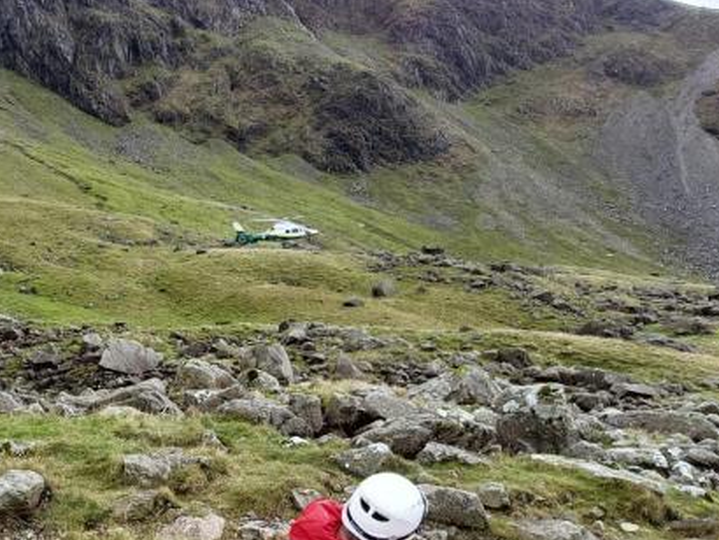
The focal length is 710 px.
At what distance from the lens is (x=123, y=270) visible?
4679 cm

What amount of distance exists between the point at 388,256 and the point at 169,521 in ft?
188

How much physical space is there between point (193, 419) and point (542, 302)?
133 feet

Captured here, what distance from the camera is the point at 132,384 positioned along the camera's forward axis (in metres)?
20.0

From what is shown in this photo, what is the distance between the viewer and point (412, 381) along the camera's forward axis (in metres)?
26.1

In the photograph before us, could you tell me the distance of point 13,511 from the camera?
29.5 ft

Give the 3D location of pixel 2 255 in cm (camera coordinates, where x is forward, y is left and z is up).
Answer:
(4468, 2388, 98)

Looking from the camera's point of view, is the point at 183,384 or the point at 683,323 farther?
the point at 683,323

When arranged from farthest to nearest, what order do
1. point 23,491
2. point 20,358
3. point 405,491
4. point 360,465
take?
point 20,358 > point 360,465 > point 23,491 > point 405,491

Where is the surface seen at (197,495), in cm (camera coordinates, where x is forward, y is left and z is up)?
(1068, 259, -361)

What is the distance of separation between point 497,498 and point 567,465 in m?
2.69

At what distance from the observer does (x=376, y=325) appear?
130 feet

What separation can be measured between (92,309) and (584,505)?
32.3 metres

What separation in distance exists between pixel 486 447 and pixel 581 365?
61.4 ft

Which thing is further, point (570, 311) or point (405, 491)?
point (570, 311)

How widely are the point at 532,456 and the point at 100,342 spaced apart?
17617 millimetres

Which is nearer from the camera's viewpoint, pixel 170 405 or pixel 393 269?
pixel 170 405

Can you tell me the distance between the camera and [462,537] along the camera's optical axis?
1079 cm

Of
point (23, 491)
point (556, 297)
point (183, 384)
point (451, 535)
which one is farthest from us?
point (556, 297)

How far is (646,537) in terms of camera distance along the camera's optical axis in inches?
468

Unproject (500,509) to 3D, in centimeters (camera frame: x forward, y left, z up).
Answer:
(1185, -226, -401)

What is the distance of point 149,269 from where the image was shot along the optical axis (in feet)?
157

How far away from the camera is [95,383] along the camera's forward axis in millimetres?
21546
